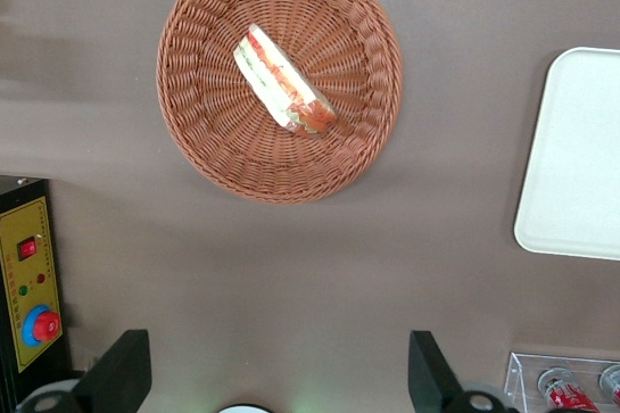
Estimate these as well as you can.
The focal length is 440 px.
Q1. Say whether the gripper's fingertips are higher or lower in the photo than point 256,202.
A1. lower

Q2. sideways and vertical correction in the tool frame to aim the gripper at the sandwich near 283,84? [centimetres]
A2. 2.0cm left, then 11.8cm up

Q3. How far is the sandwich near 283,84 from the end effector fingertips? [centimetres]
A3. roughly 35.4cm

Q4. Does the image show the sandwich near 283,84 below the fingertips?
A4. no

